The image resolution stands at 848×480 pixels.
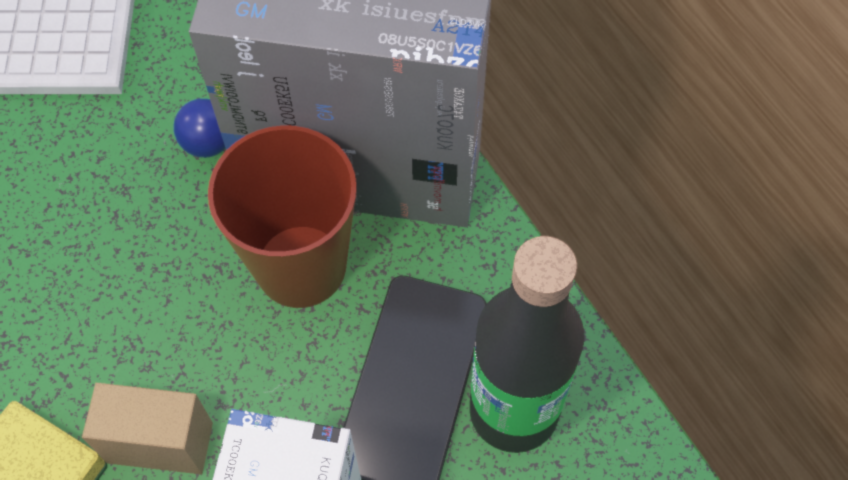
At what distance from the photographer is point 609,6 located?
126.3 centimetres

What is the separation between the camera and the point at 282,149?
2.442 ft

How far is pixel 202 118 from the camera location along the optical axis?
2.678ft

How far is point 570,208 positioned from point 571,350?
106.4 cm

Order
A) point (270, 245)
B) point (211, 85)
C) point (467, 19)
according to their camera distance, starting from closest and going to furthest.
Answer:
point (467, 19) < point (211, 85) < point (270, 245)

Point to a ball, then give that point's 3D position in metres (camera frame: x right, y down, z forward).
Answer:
(198, 129), at (-0.159, -0.078, 0.816)

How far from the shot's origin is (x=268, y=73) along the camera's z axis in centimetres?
68.2

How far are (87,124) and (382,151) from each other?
256 mm

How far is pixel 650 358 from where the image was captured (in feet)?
5.53

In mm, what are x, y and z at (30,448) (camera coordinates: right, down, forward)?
(-248, 131, 729)

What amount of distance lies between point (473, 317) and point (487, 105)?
1023 mm

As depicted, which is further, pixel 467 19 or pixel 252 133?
pixel 252 133

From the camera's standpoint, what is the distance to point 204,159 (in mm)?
850

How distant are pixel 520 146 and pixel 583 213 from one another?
162 millimetres

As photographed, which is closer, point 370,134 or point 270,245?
point 370,134

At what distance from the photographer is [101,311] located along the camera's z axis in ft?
2.62

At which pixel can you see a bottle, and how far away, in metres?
[527, 350], 0.609 metres

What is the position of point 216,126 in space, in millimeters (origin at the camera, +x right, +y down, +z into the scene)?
(-147, -80, 819)

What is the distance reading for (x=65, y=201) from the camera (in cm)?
83.6
